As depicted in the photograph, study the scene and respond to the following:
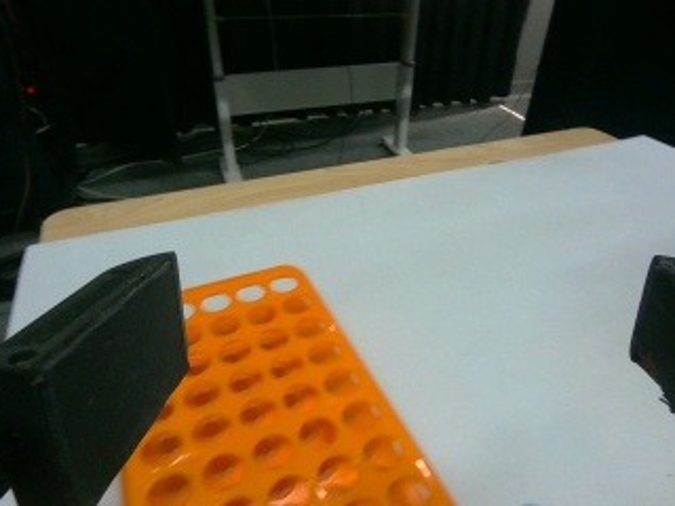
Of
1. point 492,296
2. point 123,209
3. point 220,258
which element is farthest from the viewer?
point 123,209

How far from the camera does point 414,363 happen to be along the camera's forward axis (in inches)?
12.41

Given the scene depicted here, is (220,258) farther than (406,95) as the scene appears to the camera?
No

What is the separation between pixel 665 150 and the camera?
0.621 metres

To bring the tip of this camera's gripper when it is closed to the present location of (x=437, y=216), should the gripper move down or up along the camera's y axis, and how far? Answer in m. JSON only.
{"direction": "up", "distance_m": 0.046}

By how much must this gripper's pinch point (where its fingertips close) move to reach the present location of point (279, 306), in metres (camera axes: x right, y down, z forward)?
(-0.053, 0.026, 0.180)

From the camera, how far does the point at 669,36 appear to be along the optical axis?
3.478 feet

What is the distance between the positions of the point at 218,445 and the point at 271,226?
0.265 metres

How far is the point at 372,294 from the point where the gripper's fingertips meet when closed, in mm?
264

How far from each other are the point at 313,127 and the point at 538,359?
83.66 inches

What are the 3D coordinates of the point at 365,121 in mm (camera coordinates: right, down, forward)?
(152, -690, 2396)

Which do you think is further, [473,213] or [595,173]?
[595,173]

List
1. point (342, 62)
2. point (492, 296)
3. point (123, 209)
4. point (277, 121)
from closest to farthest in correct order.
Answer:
point (492, 296) → point (123, 209) → point (342, 62) → point (277, 121)

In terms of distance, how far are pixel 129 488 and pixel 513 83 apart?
2966 mm

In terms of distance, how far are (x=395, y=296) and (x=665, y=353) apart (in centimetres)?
29.7

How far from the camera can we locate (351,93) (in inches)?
75.47

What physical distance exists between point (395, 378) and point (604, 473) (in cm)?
13.2

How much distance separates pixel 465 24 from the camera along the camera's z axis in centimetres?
234.2

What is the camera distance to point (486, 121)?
8.054 feet

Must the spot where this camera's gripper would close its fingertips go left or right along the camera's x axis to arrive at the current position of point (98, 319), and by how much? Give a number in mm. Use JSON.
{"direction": "left", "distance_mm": 51}

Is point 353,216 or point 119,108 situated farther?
point 119,108

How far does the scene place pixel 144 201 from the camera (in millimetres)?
527

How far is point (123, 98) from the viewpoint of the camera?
167.1 cm

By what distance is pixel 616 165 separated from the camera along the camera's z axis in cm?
58.0

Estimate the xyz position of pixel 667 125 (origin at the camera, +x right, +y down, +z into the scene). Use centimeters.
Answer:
(84.2, -32.6, 111.1)

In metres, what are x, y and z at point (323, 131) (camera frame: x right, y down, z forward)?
(-0.065, -0.600, 2.280)

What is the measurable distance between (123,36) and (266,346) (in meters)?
1.584
